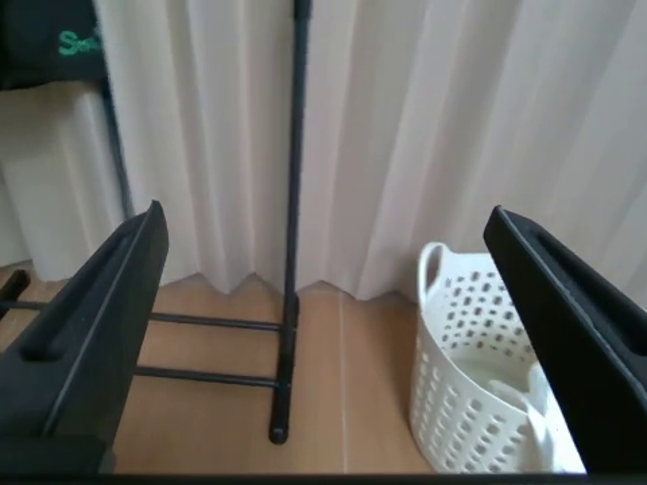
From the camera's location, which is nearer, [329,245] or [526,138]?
[526,138]

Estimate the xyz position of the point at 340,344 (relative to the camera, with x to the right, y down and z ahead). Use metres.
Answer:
(0.044, 0.257, 1.118)

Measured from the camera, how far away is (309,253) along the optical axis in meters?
1.168

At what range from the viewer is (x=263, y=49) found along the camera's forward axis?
853 millimetres

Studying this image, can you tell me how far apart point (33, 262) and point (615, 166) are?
1.414 meters

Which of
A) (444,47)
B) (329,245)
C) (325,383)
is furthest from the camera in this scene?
(329,245)

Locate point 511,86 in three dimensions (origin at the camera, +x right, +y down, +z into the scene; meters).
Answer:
(0.361, -0.299, 0.864)

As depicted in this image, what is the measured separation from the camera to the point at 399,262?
1.195m

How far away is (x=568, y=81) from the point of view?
0.880 meters

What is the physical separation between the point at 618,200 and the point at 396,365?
2.079 ft

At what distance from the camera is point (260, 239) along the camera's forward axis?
115.8 centimetres

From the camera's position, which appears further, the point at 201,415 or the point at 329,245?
the point at 329,245

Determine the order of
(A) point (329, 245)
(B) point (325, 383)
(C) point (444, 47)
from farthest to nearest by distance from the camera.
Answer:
(A) point (329, 245)
(B) point (325, 383)
(C) point (444, 47)

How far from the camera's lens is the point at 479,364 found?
105.6 centimetres

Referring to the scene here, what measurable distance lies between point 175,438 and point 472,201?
0.821 meters

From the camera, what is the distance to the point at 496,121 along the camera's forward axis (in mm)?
904

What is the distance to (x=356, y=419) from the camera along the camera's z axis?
0.955 metres

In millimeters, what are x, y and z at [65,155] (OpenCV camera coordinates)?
(-614, -208, 1014)

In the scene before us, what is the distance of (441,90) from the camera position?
909mm

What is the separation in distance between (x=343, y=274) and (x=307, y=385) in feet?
1.071

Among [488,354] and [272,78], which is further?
[488,354]

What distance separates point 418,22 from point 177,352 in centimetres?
87.8

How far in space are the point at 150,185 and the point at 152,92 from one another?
21.1 centimetres
